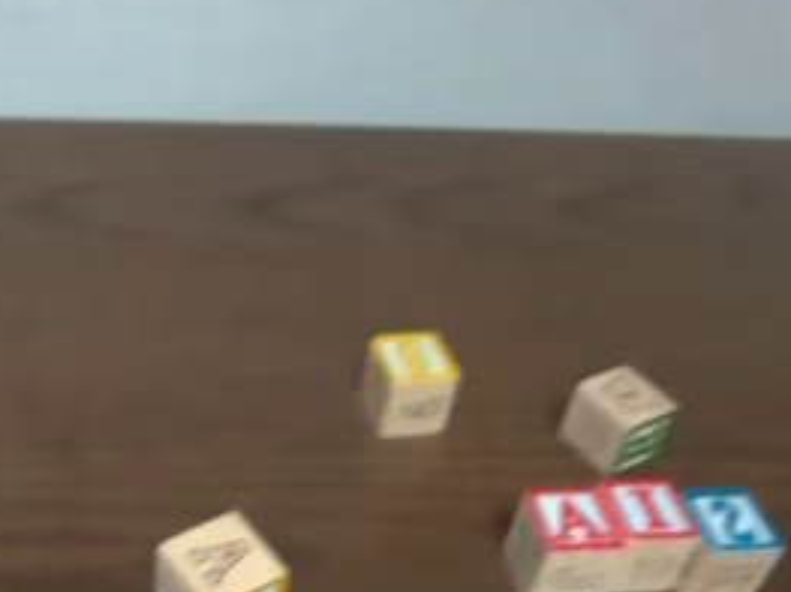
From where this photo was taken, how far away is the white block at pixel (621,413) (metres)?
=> roughly 0.390 metres
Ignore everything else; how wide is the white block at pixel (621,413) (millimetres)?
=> roughly 43 millimetres
